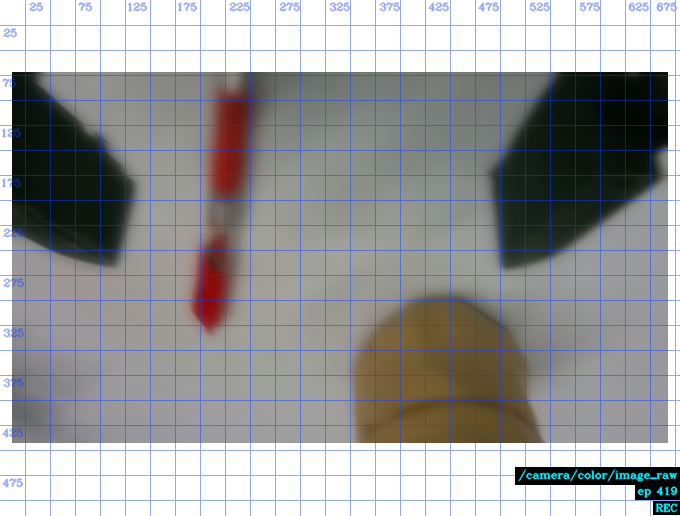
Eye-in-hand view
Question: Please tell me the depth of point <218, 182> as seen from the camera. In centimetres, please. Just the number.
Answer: 15.0

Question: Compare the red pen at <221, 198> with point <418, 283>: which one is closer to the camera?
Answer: red pen at <221, 198>

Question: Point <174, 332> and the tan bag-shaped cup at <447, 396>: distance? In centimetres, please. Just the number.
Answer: 16.5

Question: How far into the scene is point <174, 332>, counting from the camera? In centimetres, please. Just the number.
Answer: 22.7

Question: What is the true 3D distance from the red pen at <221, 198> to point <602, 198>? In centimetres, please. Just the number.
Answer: 13.1

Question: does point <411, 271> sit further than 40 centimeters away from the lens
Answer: no

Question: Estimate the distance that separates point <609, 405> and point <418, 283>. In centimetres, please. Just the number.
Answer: 16.0

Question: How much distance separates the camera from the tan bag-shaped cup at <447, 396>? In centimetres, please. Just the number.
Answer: 13.7

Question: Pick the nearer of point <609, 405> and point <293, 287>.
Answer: point <293, 287>

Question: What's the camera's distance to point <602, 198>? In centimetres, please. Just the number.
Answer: 6.1

